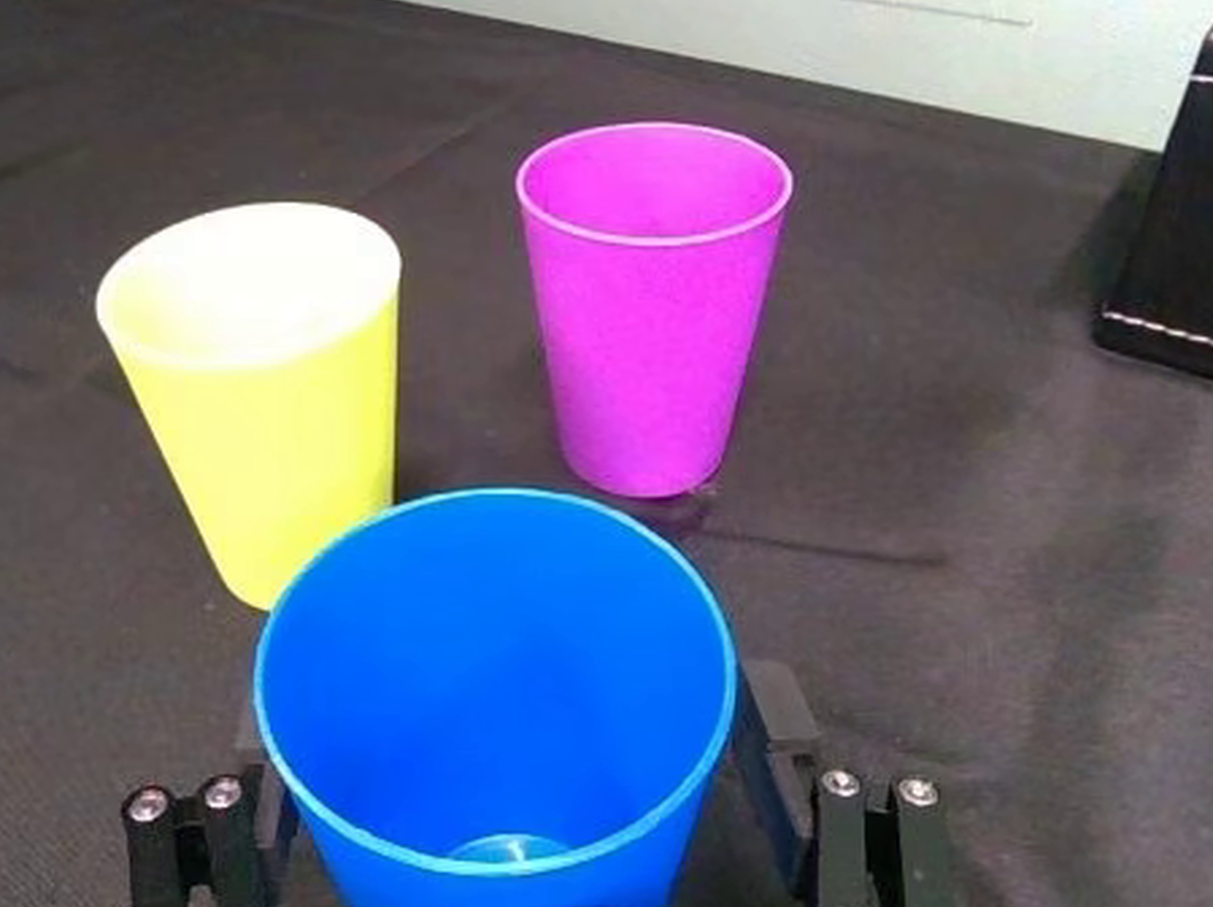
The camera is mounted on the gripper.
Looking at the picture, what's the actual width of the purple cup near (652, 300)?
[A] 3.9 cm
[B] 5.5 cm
[B] 5.5 cm

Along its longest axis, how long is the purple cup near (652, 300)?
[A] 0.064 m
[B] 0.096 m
[B] 0.096 m

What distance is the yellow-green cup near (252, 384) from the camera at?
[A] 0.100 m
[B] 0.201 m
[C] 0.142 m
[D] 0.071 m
[B] 0.201 m

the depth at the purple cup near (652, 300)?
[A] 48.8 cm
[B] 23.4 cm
[B] 23.4 cm

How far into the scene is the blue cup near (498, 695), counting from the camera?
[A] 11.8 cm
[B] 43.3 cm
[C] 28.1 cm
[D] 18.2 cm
[D] 18.2 cm

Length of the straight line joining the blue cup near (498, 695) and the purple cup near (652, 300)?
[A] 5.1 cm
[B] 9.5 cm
[B] 9.5 cm

